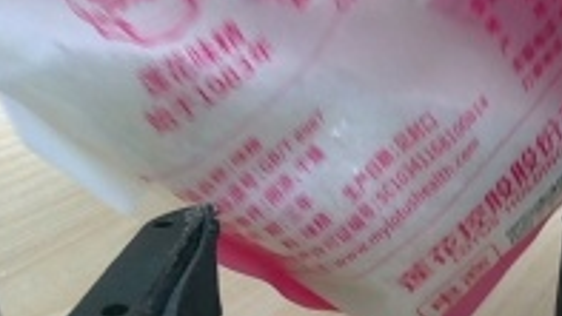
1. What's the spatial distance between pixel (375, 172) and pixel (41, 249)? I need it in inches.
Approximately 5.7 in.
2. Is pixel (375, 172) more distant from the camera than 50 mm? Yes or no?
yes
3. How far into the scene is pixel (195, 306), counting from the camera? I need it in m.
It's about 0.087 m away.
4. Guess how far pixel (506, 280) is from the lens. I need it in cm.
Roughly 22.0 cm from the viewpoint.
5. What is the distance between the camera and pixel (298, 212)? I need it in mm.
Maybe 128 mm.
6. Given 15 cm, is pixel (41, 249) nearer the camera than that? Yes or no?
no
